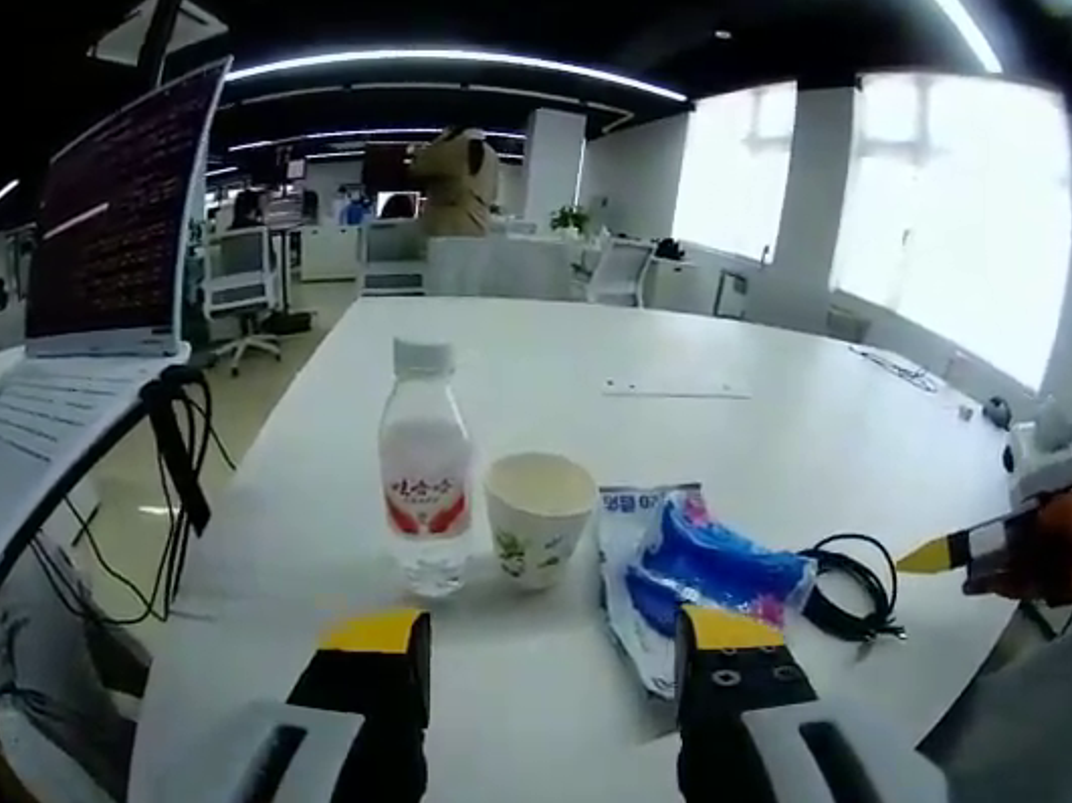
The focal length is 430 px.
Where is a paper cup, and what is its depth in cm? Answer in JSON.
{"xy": [542, 517], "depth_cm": 24.7}
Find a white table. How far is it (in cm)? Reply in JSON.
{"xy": [766, 422], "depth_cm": 60.5}
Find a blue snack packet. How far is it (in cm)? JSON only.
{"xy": [695, 578], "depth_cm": 28.9}
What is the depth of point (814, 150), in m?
2.261
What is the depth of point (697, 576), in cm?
29.0
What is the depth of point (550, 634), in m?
0.259
